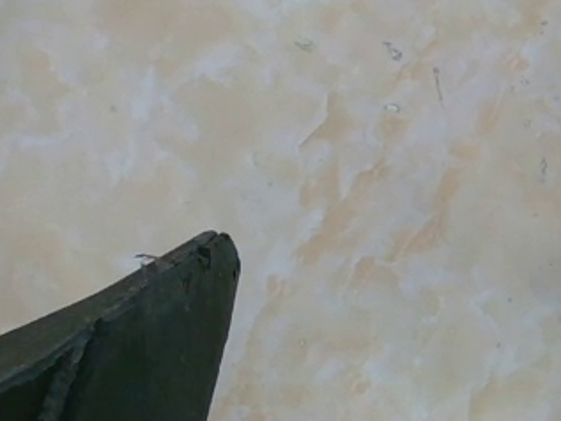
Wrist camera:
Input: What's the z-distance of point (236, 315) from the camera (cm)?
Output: I'd estimate 31.7 cm.
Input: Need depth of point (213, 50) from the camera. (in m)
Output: About 0.336 m from the camera.
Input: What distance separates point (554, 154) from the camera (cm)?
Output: Depth: 30.7 cm.
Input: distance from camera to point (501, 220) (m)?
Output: Close to 0.306 m.
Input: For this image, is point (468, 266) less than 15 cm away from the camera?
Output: no
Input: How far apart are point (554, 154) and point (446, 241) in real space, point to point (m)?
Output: About 0.059 m.
